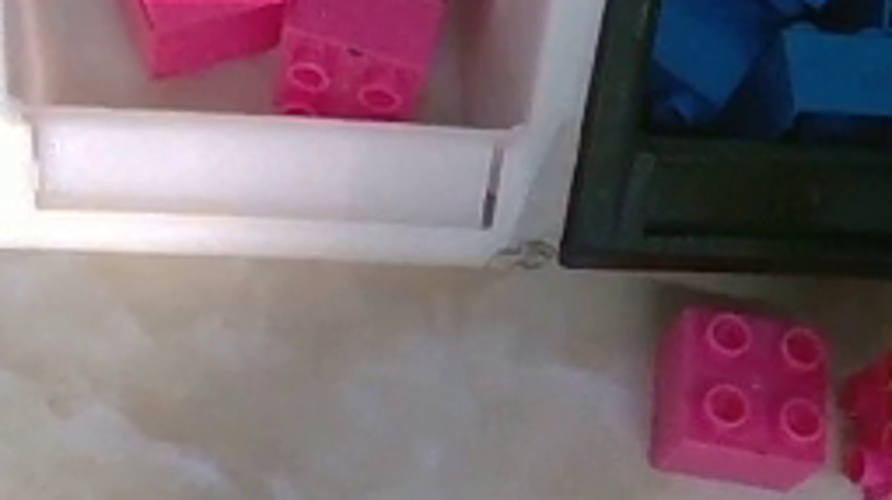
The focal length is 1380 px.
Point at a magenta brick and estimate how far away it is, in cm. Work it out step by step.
Location: (743, 382)
Opposite edges: (657, 387), (827, 408)
Size in the image = √((827 − 657)² + (408 − 387)²) = 171 px
Actual size ≈ 3.5 cm
Distance = focal length × actual size ÷ size in the image = 1380 × 3.5 ÷ 171 = 28.2 cm
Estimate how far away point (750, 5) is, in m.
0.304
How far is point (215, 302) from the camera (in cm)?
30.2
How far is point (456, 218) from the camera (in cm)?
27.7
